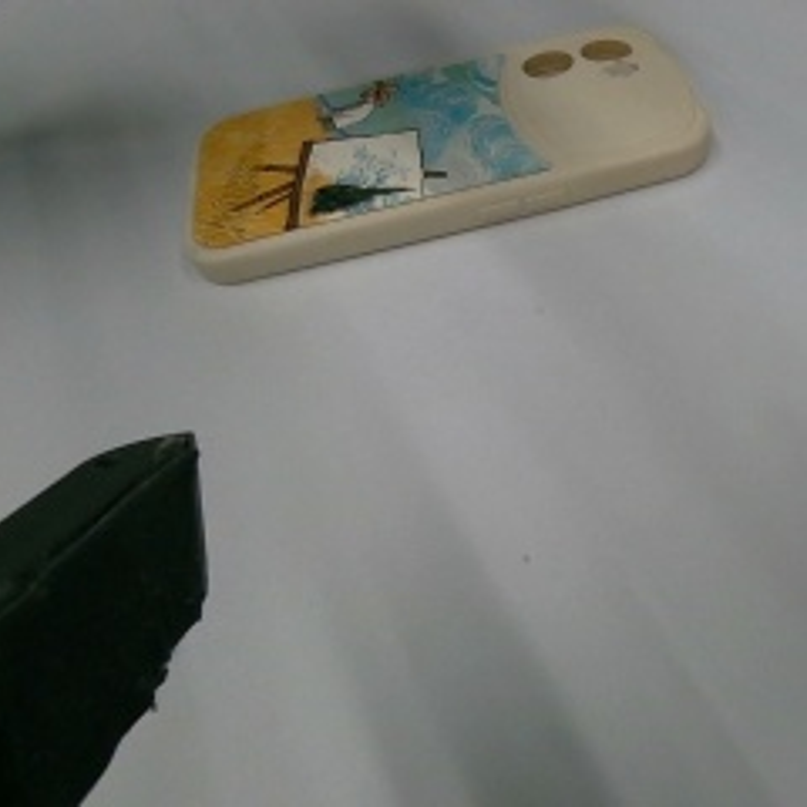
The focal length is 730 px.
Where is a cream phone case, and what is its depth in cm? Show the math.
Location: (421, 156)
Endpoints: (193, 208), (690, 91)
Size in pixels = √((690 − 193)² + (208 − 91)²) = 511 px
True size ≈ 16.6 cm
Distance from the camera = focal length × true size ÷ size in pixels = 730 × 16.6 ÷ 511 = 23.7 cm
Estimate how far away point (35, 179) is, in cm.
28.6
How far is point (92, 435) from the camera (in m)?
0.204
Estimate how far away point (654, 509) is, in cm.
16.4
